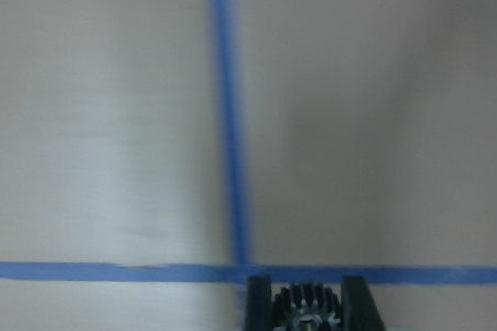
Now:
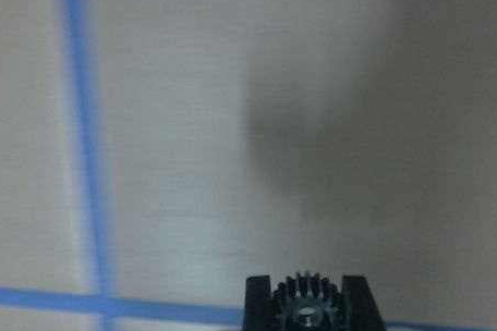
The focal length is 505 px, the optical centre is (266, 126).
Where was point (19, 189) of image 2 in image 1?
out of view
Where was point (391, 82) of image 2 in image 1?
out of view
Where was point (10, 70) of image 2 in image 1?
out of view
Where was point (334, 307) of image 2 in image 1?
on the gripper
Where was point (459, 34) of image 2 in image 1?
out of view
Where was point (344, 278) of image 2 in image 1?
on the gripper
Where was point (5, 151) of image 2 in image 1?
out of view
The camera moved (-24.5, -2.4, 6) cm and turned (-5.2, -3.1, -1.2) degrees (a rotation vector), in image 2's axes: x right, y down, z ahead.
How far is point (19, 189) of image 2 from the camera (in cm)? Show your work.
Same point in image 1: out of view, so can't triangulate
Depth ~ 23.7 cm
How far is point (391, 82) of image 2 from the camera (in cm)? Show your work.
Same point in image 1: out of view, so can't triangulate
Depth ~ 20.6 cm
